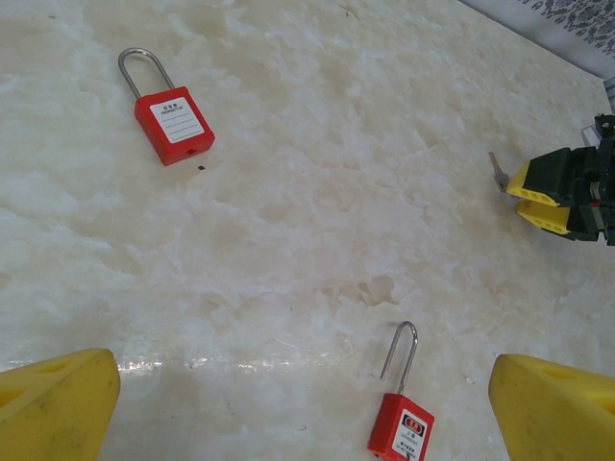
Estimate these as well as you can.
<question>camera frame (x right, y down, z forward): where is the shackle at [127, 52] relative to the fingertip point, in centimeters?</question>
<answer>(-12.9, -16.8, 18.2)</answer>
<question>Express the padlock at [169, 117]'s location in a fingertip-centered frame whose axes match the camera (x right, y down, z forward). Units: centimeters.</question>
<answer>(-9.3, -11.5, 16.9)</answer>
